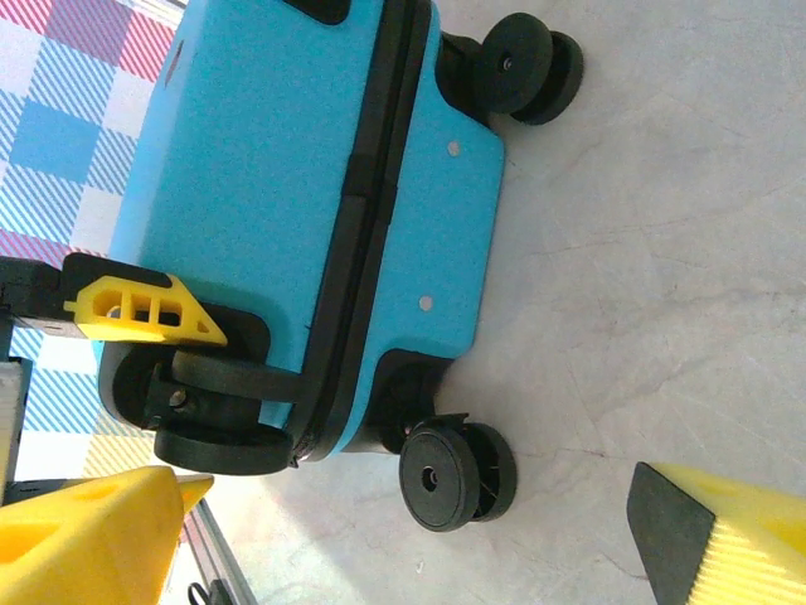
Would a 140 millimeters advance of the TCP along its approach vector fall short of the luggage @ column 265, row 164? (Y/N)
Y.

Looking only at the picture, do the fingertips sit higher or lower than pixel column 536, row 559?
Higher.

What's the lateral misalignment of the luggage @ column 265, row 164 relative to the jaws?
69 millimeters left.

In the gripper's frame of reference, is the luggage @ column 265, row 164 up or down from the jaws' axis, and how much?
26 millimeters up.

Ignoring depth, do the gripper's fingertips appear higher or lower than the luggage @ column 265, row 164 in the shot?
Lower.

